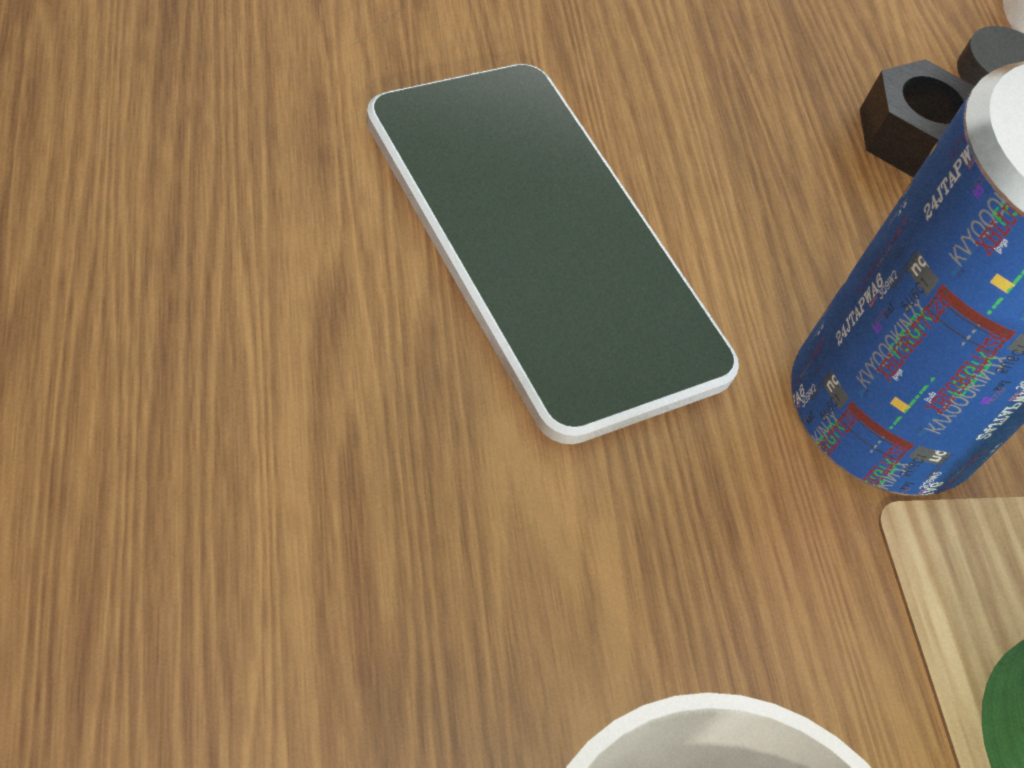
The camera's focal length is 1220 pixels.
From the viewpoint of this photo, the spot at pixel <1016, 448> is 39.4 centimeters away.
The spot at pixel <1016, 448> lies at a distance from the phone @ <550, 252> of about 16.4 centimeters.
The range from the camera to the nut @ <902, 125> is 44.4 centimeters.
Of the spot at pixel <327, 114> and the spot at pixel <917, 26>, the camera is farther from the spot at pixel <917, 26>.
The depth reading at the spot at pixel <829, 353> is 35.9 centimeters.
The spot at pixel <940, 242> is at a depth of 30.4 centimeters.
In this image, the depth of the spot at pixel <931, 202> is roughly 30.6 centimeters.
